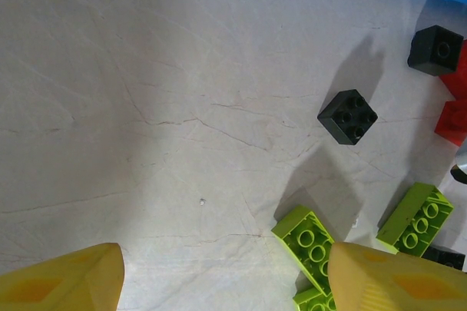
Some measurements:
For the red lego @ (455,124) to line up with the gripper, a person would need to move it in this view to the left.
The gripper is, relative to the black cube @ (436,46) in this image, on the left.
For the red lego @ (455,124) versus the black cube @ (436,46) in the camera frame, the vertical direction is down.
